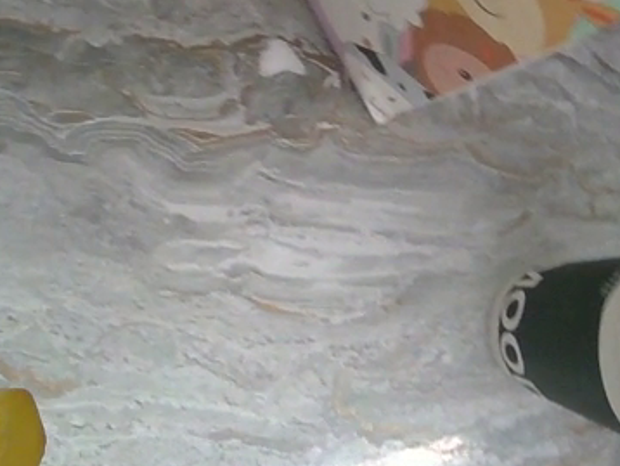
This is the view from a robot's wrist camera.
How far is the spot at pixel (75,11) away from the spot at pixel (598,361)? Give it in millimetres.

About 251 mm, straight-line.

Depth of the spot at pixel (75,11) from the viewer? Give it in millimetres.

The camera is 284 mm from the spot at pixel (75,11).

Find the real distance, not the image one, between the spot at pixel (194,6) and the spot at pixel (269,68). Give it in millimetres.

Around 43 mm.

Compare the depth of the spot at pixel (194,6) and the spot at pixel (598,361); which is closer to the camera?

It looks like the spot at pixel (598,361) is nearer.

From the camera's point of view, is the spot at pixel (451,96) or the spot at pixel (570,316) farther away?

That's the spot at pixel (451,96).

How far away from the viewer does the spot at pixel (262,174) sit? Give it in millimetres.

Looks like 309 mm.

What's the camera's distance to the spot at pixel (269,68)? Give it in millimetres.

Its depth is about 311 mm.

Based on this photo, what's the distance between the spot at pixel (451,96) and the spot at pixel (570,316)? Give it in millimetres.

I get 129 mm.

